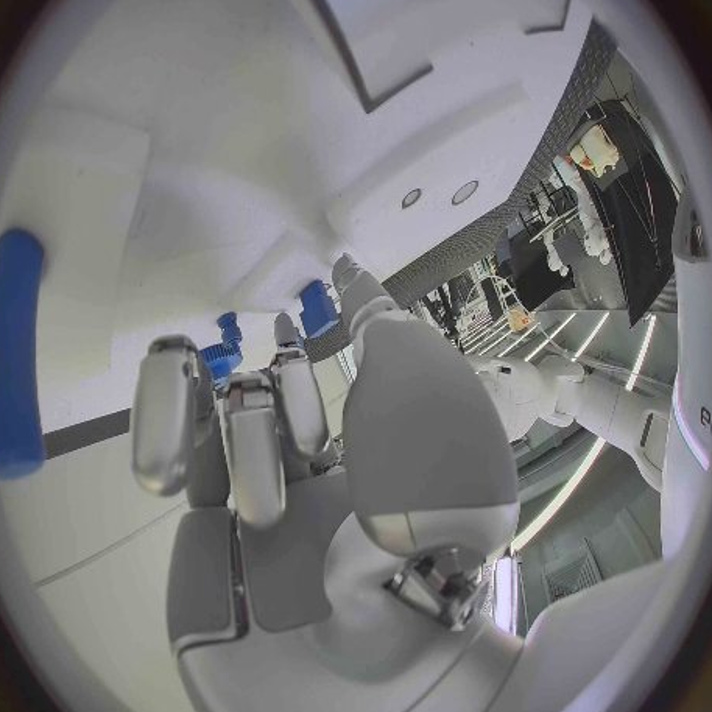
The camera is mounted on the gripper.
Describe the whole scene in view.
A grey and white robot hand reaches toward a pale surface with several blue objects on or near it. To the right, there is a white robot arm, bright strips of light and a cluttered background with dark panels. The wide-angle lens bends the view and darkens its corners.

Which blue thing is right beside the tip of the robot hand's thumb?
A blue block-like object is next to the tip of the thumb.

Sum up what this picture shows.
A wide-angle wrist view shows a grey and white robot hand near blue objects at a pale work surface.

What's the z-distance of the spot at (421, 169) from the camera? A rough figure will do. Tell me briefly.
Roughly 8 centimetres from the viewpoint.

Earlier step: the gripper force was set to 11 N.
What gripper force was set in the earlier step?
11 N

